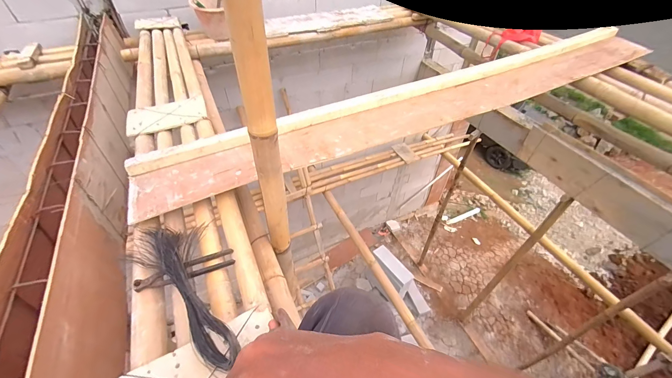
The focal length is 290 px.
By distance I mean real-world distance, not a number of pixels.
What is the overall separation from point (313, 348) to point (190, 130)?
1122mm

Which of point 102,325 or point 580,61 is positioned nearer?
point 102,325

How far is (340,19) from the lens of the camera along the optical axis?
2.188 metres

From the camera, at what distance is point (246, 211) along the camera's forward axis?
1.017 meters

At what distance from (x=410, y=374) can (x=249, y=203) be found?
0.939m

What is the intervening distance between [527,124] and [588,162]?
50.7cm

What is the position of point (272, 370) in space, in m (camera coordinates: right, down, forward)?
(-0.037, 0.106, 0.172)

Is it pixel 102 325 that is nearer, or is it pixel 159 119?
pixel 102 325

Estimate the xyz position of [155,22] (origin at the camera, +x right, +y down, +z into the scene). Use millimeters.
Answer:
(-1106, -1017, 1804)

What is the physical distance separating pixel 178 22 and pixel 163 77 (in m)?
0.688

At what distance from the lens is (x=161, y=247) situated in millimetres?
714

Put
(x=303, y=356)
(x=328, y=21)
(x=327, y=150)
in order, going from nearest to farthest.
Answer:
1. (x=303, y=356)
2. (x=327, y=150)
3. (x=328, y=21)

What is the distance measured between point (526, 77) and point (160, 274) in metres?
1.598

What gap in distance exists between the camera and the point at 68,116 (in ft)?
3.600

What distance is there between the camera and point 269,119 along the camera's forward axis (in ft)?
1.973

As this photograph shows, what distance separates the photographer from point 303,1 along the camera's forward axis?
2.281m

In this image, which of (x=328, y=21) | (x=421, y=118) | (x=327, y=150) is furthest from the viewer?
(x=328, y=21)

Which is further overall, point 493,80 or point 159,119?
point 493,80

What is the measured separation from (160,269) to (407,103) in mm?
992

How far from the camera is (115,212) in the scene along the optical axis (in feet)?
3.327

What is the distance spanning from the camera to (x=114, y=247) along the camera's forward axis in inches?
36.27

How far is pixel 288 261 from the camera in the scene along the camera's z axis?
102.1 cm

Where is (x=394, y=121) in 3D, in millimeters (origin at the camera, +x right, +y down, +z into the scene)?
(214, -247, 1083)
